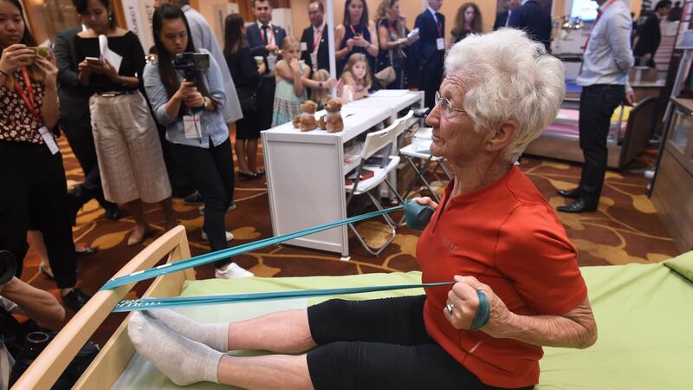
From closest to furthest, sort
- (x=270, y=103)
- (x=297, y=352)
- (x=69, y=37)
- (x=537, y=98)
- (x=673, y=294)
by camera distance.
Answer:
(x=537, y=98) → (x=297, y=352) → (x=673, y=294) → (x=69, y=37) → (x=270, y=103)

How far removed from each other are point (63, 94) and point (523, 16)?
3.92 m

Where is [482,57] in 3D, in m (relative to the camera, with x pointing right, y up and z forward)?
(0.34, 0.34, 1.02)

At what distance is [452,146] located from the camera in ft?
3.57

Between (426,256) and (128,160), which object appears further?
(128,160)

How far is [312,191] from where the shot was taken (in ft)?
9.23

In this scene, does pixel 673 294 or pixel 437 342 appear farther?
pixel 673 294

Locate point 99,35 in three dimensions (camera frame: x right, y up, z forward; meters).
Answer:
(-1.53, 0.99, 2.53)

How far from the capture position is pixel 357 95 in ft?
13.3

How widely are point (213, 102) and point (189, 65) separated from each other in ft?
0.92

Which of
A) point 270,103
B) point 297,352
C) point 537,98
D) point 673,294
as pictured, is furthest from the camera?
point 270,103

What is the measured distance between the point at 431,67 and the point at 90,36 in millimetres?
3642

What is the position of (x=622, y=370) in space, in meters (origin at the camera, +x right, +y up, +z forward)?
(0.91, -0.58, 1.36)

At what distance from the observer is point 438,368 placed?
3.60ft

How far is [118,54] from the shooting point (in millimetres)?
2588

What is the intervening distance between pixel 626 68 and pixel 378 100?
1.98 meters

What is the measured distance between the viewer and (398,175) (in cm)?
398

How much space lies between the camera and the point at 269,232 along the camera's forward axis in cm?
332

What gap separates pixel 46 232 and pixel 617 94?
13.0 ft

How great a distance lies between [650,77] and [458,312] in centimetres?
609

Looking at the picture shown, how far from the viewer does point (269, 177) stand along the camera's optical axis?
9.43ft

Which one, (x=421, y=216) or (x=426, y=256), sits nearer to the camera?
(x=426, y=256)

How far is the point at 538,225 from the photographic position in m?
0.93
